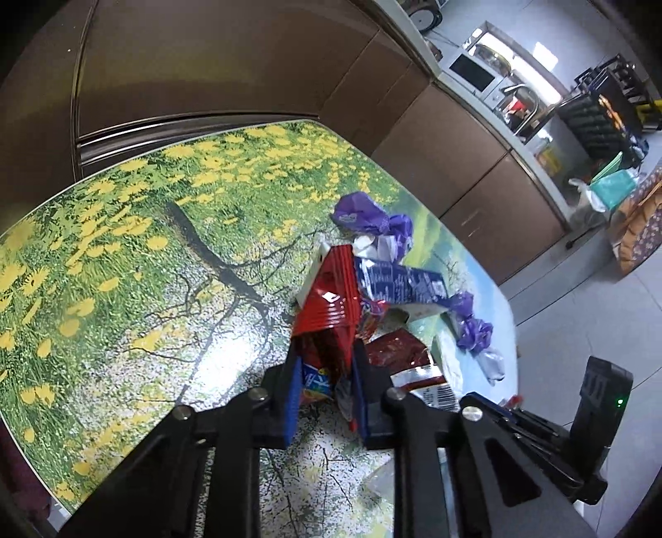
The distance from point (x=452, y=433) to the crinkled red snack bag at (x=331, y=306) is 0.065 m.
Between the crinkled red snack bag at (x=331, y=306) and point (x=161, y=252), the one more in the foreground is the crinkled red snack bag at (x=331, y=306).
Of point (x=452, y=433) and point (x=421, y=217), nearest the camera position is point (x=452, y=433).
The scene depth at point (x=521, y=315) is 0.885 m.
The range from the camera to point (x=327, y=161) is 0.358 m.
Point (x=347, y=132) lies at a distance from point (x=521, y=315) of about 1.043 m.
